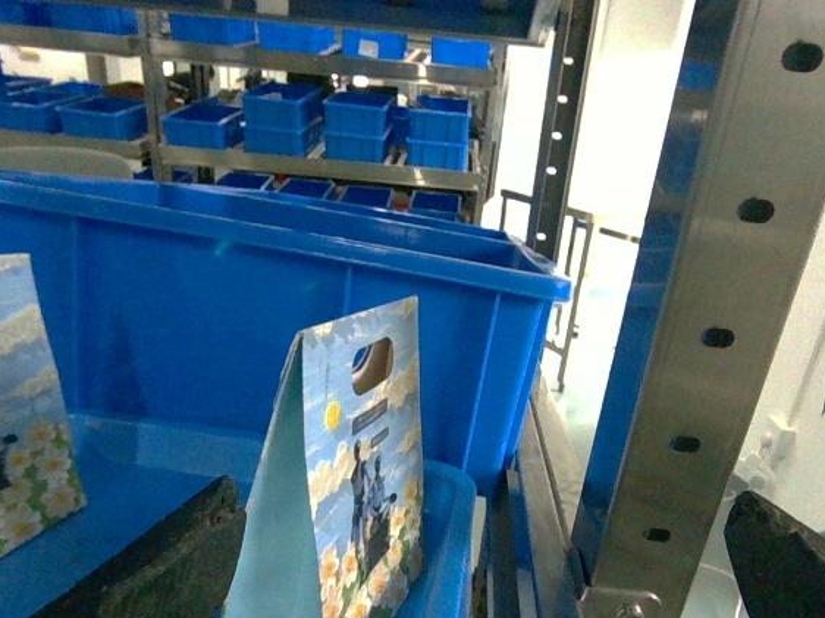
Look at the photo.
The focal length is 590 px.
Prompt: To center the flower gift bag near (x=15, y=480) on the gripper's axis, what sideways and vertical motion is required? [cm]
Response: 24.2 left / 14.3 down

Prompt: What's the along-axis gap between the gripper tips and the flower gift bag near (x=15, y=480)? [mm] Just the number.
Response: 164

